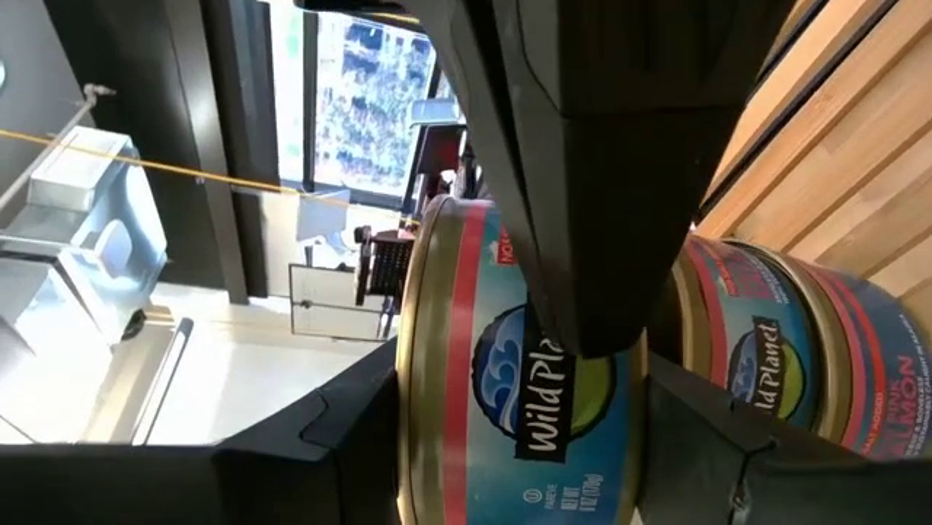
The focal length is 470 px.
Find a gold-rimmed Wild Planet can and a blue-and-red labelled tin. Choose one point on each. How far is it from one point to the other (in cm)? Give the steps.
Gold-rimmed Wild Planet can: pixel (522, 414), depth ≈ 8.2 cm
Blue-and-red labelled tin: pixel (765, 347), depth ≈ 10.5 cm
Difference in the image plane ≈ 5.8 cm
Depth difference = 10.5 - 8.2 = 2.3 cm
Distance = sqrt(difference in the image plane^2 + depth difference^2) = sqrt(5.8^2 + 2.3^2) = 6.2 cm
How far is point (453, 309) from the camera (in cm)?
8.4
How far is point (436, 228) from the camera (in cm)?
9.3
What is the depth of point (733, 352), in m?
0.103
